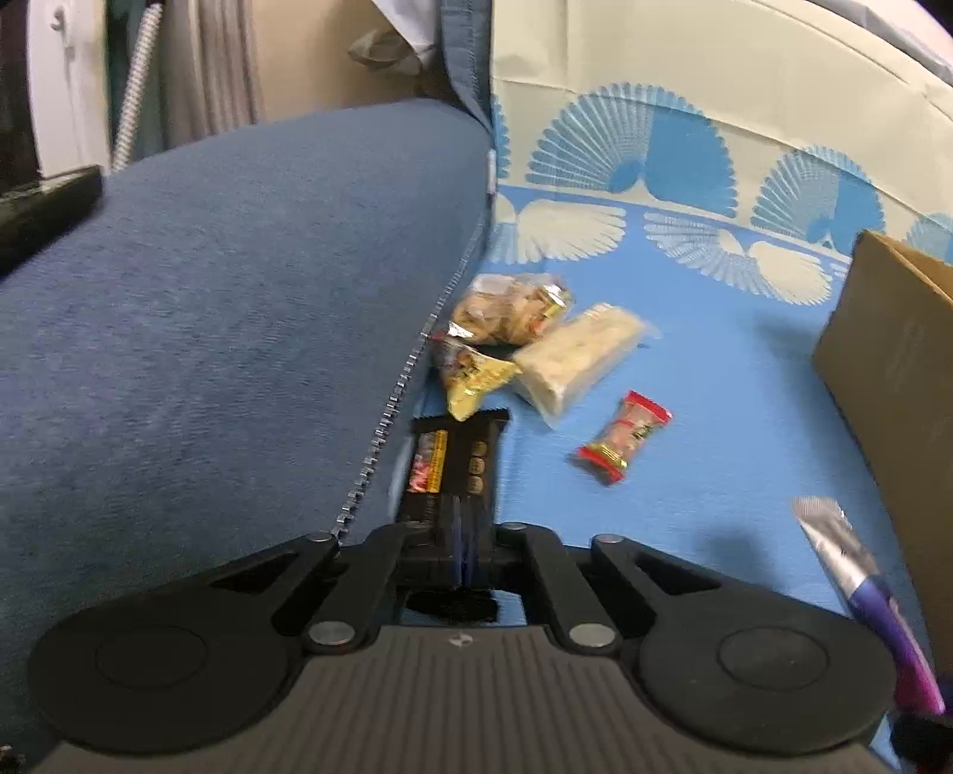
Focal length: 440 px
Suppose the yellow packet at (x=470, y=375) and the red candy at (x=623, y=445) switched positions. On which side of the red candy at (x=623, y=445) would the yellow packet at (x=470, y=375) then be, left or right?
right
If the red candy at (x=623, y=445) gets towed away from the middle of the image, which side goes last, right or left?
left
